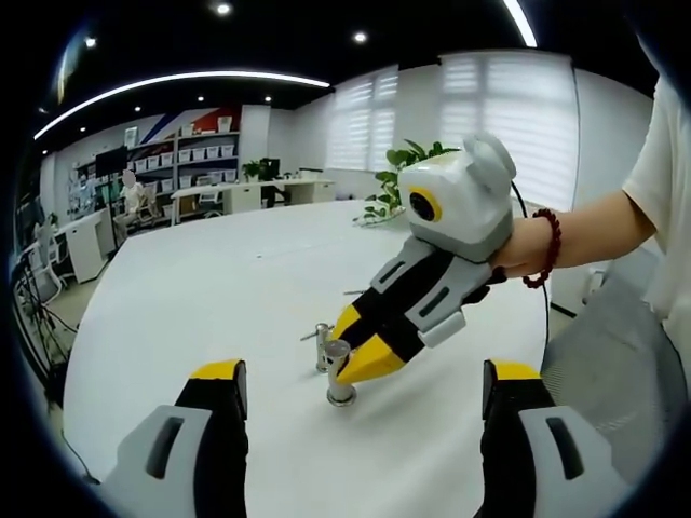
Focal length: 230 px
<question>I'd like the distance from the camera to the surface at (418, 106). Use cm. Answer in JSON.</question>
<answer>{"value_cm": 242.0}</answer>
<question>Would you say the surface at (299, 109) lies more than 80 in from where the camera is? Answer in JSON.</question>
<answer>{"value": true}</answer>
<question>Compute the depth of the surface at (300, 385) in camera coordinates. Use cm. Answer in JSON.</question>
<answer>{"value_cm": 21.4}</answer>
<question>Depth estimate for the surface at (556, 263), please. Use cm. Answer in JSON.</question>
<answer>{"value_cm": 14.6}</answer>
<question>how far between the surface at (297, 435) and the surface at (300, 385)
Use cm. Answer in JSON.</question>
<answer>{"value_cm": 6.2}</answer>
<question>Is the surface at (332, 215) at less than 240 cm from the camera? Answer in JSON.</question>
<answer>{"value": true}</answer>
